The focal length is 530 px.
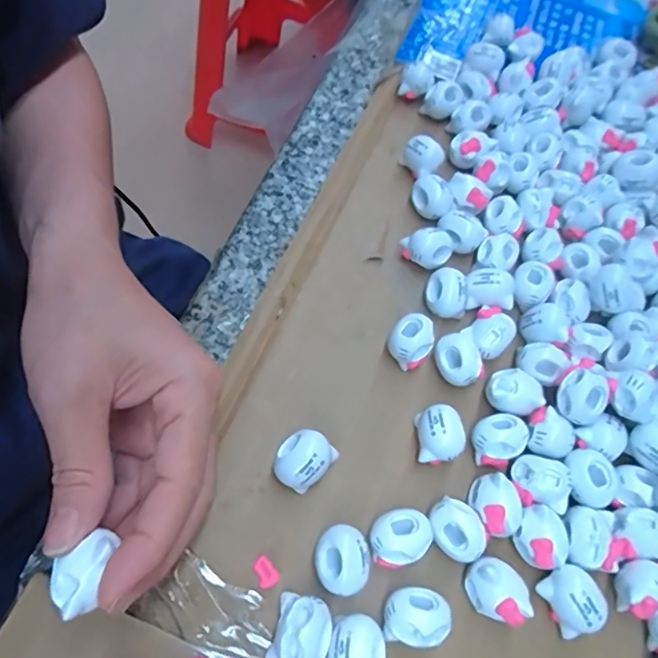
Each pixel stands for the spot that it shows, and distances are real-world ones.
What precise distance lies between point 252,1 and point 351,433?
1.192 m

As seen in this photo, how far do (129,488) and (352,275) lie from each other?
15.2cm

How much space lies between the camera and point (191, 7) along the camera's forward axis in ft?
5.117

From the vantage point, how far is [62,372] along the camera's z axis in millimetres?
180

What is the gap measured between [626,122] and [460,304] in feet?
0.589

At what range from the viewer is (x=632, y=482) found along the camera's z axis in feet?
0.814

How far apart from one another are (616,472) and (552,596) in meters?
0.063

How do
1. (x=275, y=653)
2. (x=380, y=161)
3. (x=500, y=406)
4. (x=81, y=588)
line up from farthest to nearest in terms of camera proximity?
1. (x=380, y=161)
2. (x=500, y=406)
3. (x=275, y=653)
4. (x=81, y=588)

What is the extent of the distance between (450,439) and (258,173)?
106.6cm

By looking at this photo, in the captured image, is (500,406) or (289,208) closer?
(500,406)

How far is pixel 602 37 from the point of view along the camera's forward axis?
40.0cm

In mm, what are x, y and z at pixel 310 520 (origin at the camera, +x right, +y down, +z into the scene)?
(-8, 83, 236)

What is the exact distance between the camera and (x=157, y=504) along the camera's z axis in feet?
0.589

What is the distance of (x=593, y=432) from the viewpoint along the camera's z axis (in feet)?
0.840

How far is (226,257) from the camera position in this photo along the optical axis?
0.294 meters

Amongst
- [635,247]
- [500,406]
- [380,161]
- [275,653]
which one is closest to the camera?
[275,653]

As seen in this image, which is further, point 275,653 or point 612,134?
point 612,134

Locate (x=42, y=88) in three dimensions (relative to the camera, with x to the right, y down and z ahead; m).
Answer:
(-0.150, -0.126, 0.274)

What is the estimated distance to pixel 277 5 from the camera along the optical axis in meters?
1.150

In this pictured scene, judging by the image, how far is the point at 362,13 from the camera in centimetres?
38.8

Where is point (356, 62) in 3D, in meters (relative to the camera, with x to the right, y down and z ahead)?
(0.019, -0.186, 0.369)

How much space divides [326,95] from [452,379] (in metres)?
0.210
